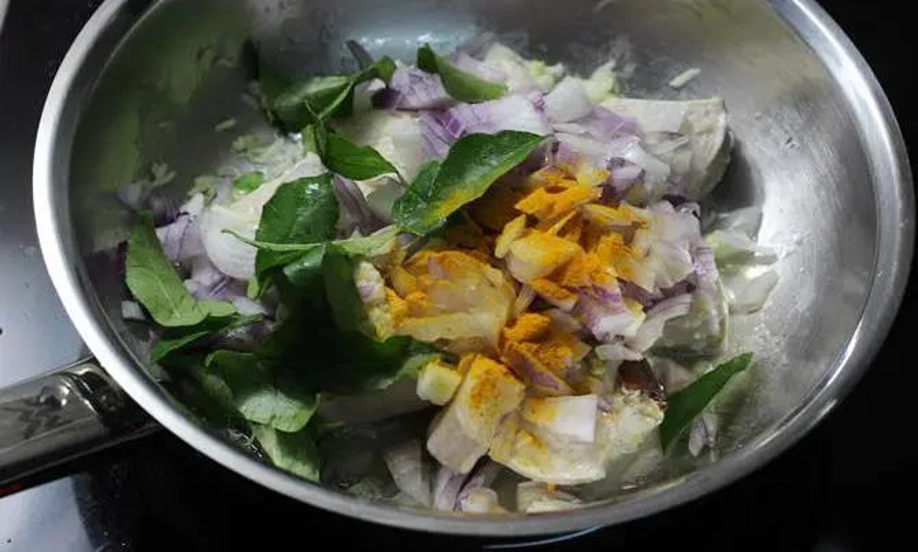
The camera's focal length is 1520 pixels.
depth to the sliced onion seen at (495, 118) (m): 0.447
viewer distance to the green leaf seen at (347, 245) (m): 0.408
the spot at (703, 293) observed depth (m): 0.433
camera range to the spot at (592, 258) (m): 0.412
